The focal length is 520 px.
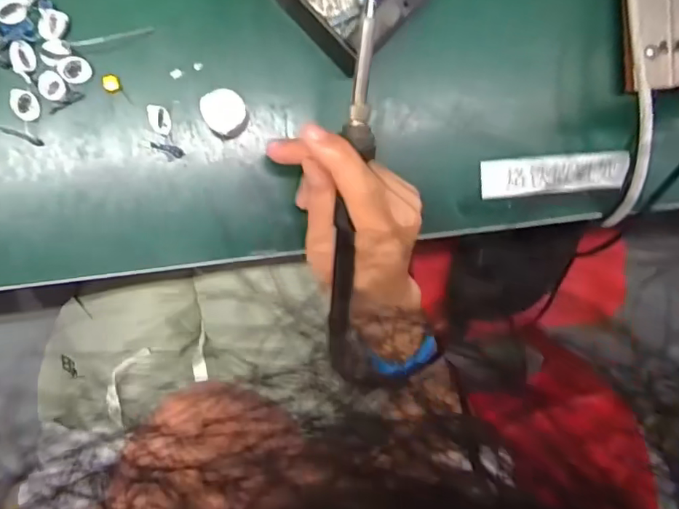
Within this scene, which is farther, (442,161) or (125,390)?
(125,390)

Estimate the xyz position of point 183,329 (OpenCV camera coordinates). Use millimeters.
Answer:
(-160, 78, 527)

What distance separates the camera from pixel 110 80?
0.334 meters

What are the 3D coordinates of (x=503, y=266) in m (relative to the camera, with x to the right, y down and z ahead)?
(0.191, 0.014, 0.634)

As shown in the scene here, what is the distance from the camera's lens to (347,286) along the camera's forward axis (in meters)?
0.309

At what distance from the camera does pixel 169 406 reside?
0.517 metres

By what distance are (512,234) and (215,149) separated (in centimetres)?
38.6

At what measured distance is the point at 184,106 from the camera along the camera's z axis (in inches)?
13.71

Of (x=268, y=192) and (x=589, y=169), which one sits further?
(x=589, y=169)

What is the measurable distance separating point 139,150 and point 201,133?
0.145 ft

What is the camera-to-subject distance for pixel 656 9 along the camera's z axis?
38.9 centimetres

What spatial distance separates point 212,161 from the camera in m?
0.356

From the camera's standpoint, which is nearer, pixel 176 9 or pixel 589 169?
pixel 176 9

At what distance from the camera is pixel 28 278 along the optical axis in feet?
1.121

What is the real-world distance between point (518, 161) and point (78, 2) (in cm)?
32.1

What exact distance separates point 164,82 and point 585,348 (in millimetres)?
719

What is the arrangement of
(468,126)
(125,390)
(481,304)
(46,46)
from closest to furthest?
(46,46) < (468,126) < (125,390) < (481,304)

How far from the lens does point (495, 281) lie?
2.117 ft

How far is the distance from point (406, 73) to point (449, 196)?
95 mm

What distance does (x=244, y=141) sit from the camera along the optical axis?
1.174 ft

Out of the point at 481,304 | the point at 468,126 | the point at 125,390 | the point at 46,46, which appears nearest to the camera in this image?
the point at 46,46

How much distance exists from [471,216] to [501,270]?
266 mm

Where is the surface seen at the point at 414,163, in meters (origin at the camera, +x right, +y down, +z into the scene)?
(0.055, -0.068, 0.393)
